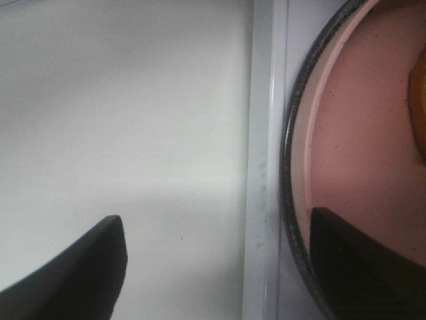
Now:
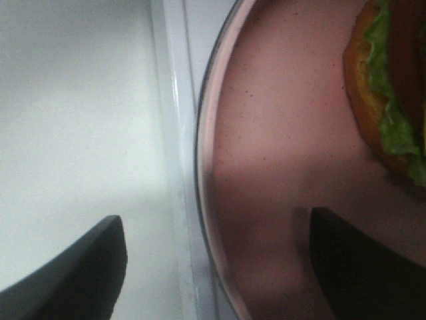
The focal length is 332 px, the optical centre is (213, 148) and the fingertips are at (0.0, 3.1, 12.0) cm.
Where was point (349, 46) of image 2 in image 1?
[417, 67]
